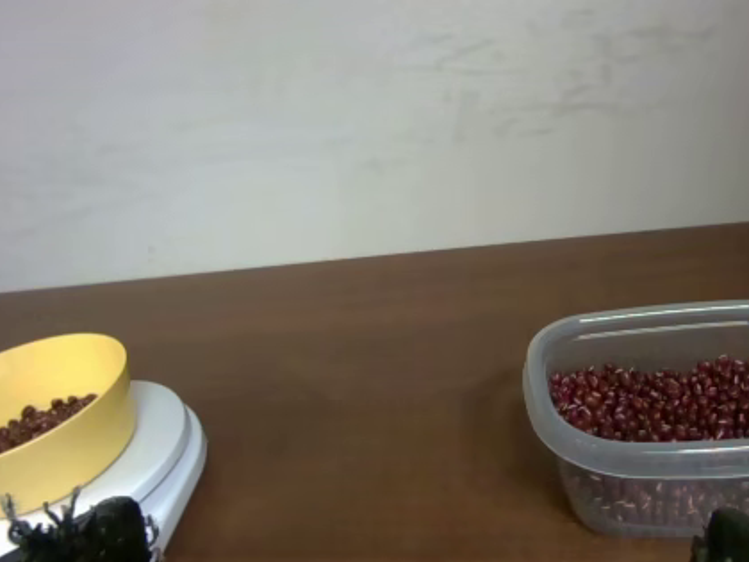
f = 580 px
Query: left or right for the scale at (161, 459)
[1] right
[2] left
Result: 2
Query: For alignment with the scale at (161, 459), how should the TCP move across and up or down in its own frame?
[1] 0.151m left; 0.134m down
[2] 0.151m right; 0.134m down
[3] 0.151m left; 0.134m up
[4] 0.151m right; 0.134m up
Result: 1
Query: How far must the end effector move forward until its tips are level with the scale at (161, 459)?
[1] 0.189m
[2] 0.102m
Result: 1
